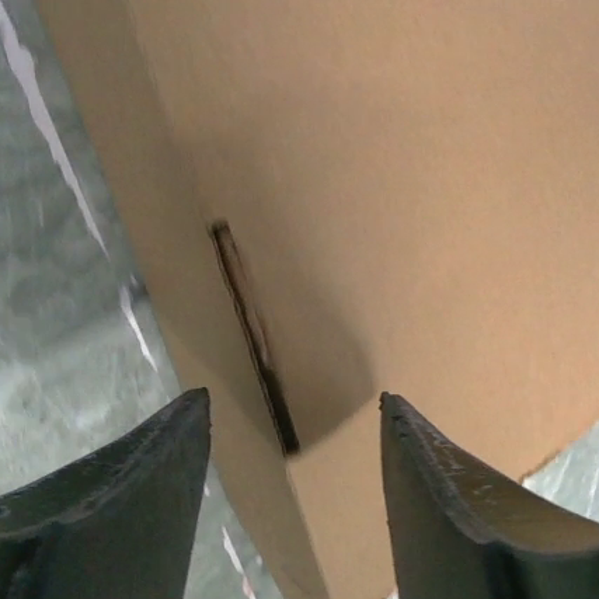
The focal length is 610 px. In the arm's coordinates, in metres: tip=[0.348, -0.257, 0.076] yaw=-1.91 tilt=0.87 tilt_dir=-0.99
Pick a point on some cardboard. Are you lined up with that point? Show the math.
Cardboard: pixel (466, 163)
Where the gripper would land if lowered vertically: (293, 403)
Offset right in the picture ~ 0.052 m
Offset up in the picture ~ 0.059 m
Picture right, in the arm's axes = (cos(yaw), sin(yaw)) = (cos(-1.91), sin(-1.91)) = (-0.333, -0.943)
Picture up, in the arm's axes = (-sin(yaw), cos(yaw)) = (0.943, -0.333)
Move = offset right * picture right + offset up * picture up = 0.052 * (-0.333, -0.943) + 0.059 * (0.943, -0.333) = (0.038, -0.069) m
New position = tip + move = (0.348, -0.257) + (0.038, -0.069) = (0.386, -0.326) m
Length of the move = sqrt(0.038**2 + (-0.069)**2) = 0.079 m
Lined up (within 0.02 m)? 0.079 >= 0.02, so no
